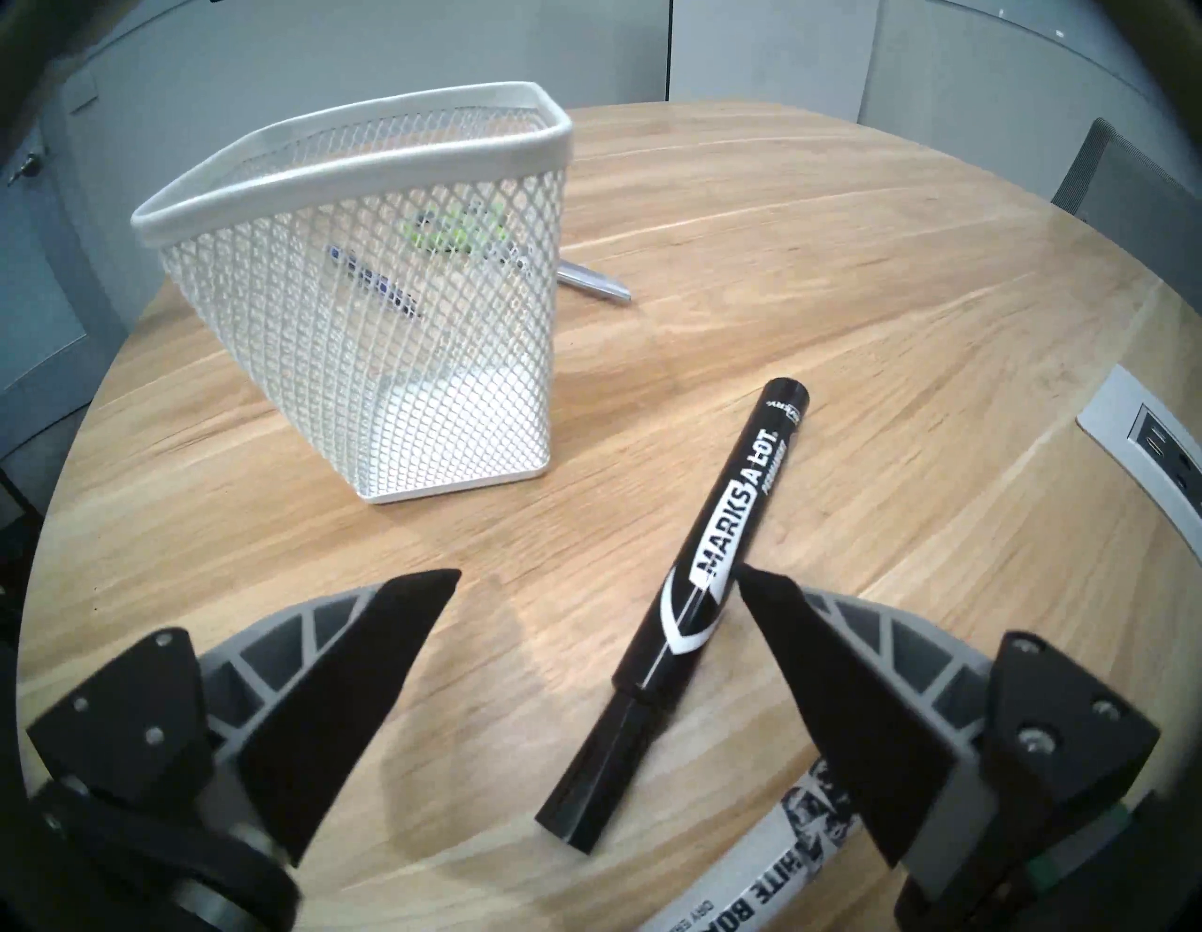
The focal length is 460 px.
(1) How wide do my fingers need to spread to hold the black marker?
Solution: 1.8 cm.
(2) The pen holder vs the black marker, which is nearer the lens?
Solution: The pen holder.
